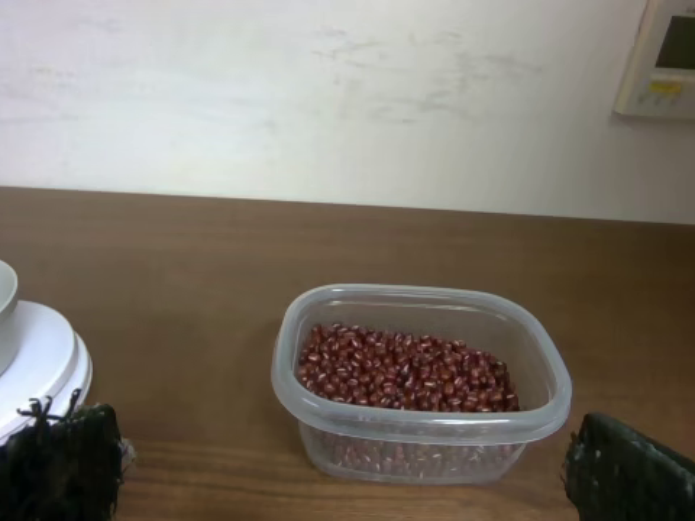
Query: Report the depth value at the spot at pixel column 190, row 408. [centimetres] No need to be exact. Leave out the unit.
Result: 31
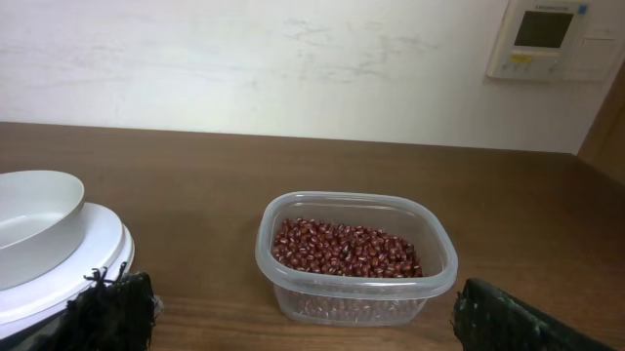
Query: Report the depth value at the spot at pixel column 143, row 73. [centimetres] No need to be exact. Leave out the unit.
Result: 56
